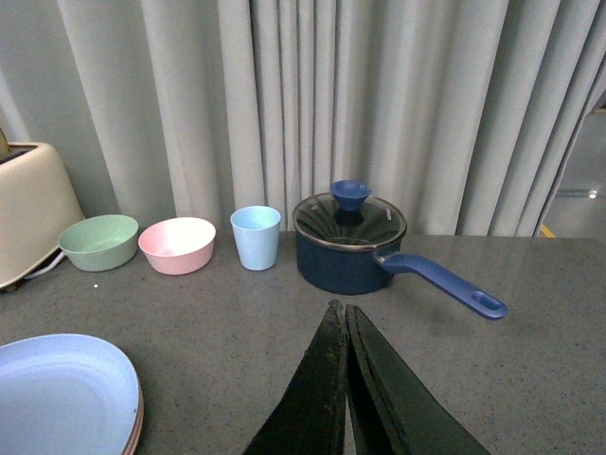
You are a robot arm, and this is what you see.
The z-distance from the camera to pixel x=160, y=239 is 63.1 centimeters.
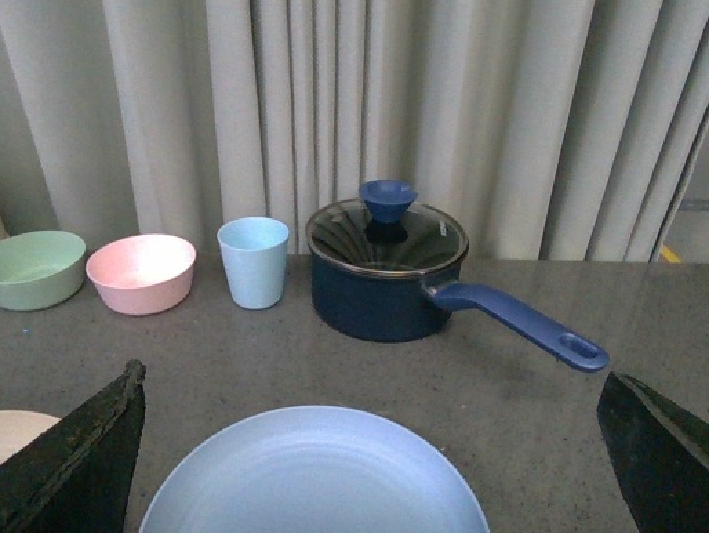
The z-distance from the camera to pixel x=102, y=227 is 70.3 centimeters.
